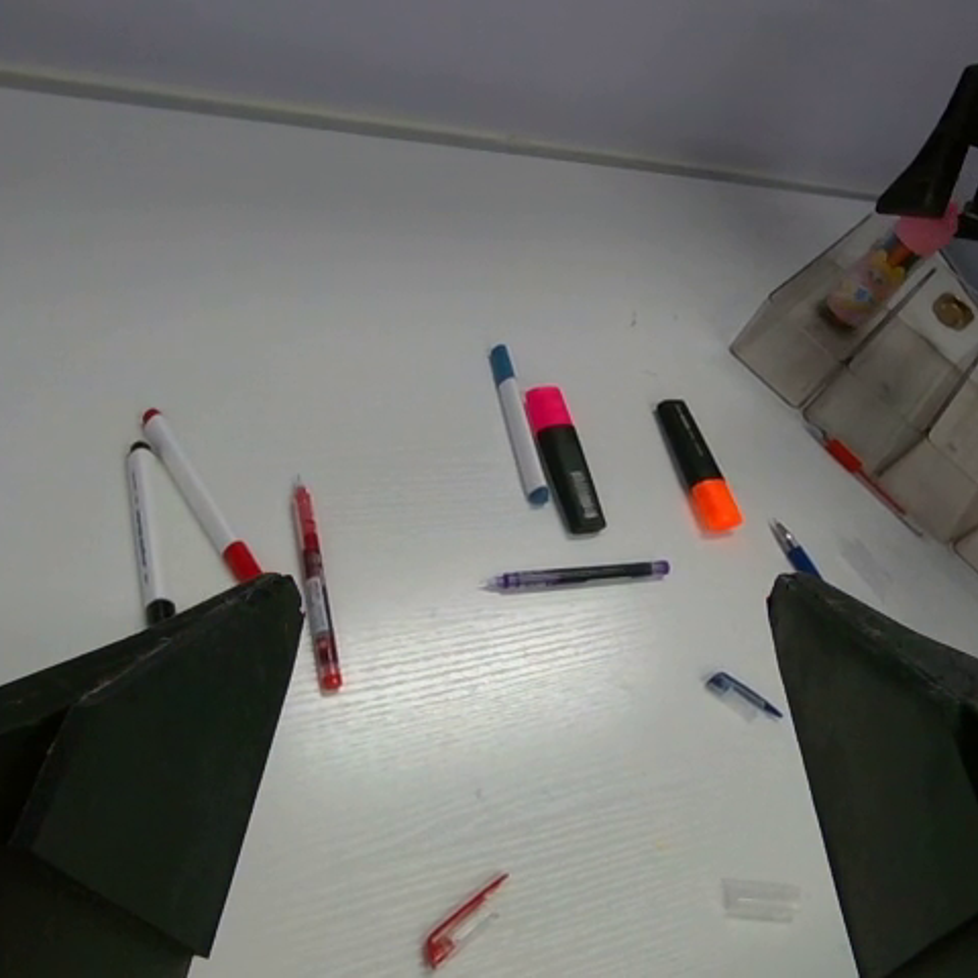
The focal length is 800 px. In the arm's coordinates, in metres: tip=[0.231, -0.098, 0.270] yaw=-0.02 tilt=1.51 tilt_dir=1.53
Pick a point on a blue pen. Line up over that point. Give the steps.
Blue pen: pixel (783, 534)
Where the gripper would land: (342, 859)
Error right in the picture ≈ 0.268 m
Error up in the picture ≈ 0.230 m
Picture right, in the arm's axes = (cos(yaw), sin(yaw)) = (cos(-0.02), sin(-0.02)) = (1.000, -0.020)
Picture up, in the arm's axes = (-sin(yaw), cos(yaw)) = (0.020, 1.000)
Move = error right * picture right + error up * picture up = 0.268 * (1.000, -0.020) + 0.230 * (0.020, 1.000) = (0.273, 0.225) m
Goal = tip + move = (0.231, -0.098) + (0.273, 0.225) = (0.504, 0.127) m
Length of the move = sqrt(0.273^2 + 0.225^2) = 0.354 m
Lined up before the move (within 0.02 m)? 0.354 >= 0.02, so no
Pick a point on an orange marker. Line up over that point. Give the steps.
Orange marker: pixel (718, 514)
Where the gripper would land: (342, 859)
Error right in the picture ≈ 0.209 m
Error up in the picture ≈ 0.226 m
Picture right, in the arm's axes = (cos(yaw), sin(yaw)) = (cos(-0.02), sin(-0.02)) = (1.000, -0.020)
Picture up, in the arm's axes = (-sin(yaw), cos(yaw)) = (0.020, 1.000)
Move = error right * picture right + error up * picture up = 0.209 * (1.000, -0.020) + 0.226 * (0.020, 1.000) = (0.214, 0.222) m
Goal = tip + move = (0.231, -0.098) + (0.214, 0.222) = (0.445, 0.124) m
Length of the move = sqrt(0.214^2 + 0.222^2) = 0.308 m
Lined up before the move (within 0.02 m)? 0.308 >= 0.02, so no
